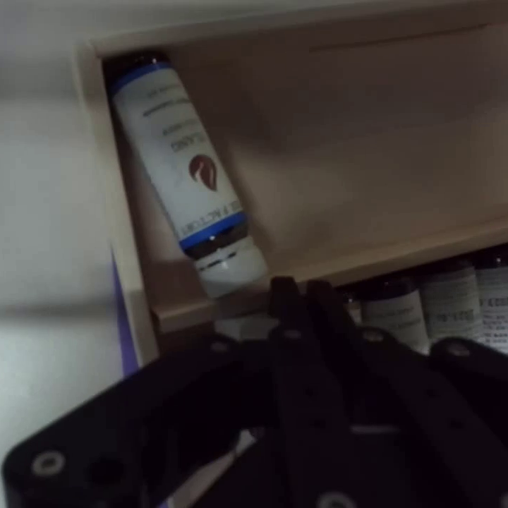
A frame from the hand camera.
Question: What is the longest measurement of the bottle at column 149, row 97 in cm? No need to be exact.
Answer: 8 centimeters

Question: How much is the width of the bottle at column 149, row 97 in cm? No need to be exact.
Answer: 2 centimeters

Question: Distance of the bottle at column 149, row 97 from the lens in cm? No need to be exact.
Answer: 16 centimeters

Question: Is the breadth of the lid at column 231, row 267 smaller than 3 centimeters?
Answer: yes

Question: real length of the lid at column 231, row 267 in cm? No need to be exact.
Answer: 2 centimeters

